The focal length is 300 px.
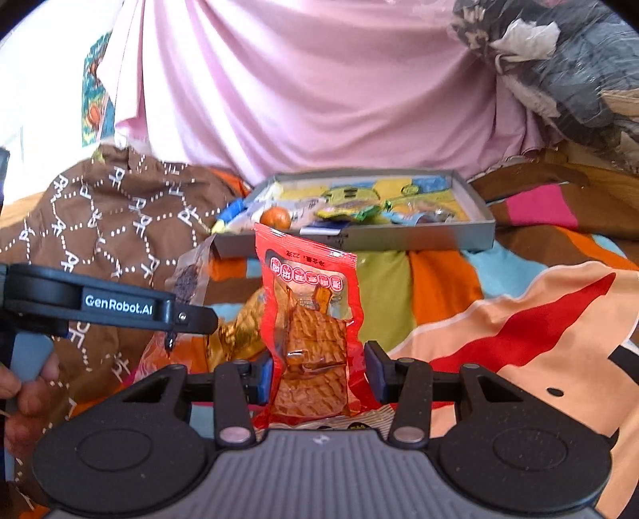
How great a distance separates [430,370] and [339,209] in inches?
10.40

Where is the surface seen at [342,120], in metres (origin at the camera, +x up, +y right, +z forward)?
(0.299, 0.038, 0.512)

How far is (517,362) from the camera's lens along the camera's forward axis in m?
0.18

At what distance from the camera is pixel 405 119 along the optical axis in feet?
1.64

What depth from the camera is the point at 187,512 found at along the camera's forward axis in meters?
0.03

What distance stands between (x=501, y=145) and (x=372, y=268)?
0.44 metres

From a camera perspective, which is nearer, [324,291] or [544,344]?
[324,291]

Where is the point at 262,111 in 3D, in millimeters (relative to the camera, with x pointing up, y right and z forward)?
(330, -119, 515)

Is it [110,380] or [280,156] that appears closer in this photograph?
[110,380]

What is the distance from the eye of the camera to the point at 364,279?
0.30 m

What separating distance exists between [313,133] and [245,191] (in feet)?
0.56

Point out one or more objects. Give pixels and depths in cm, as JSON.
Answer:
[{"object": "tray", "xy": [399, 238], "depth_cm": 31.8}]

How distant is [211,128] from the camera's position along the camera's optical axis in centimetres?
51.9

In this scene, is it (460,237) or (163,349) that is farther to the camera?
(460,237)

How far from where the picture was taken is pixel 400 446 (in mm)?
53

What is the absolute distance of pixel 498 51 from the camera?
0.31 m

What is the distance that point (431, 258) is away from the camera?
1.026ft

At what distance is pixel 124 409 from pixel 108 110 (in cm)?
93.7
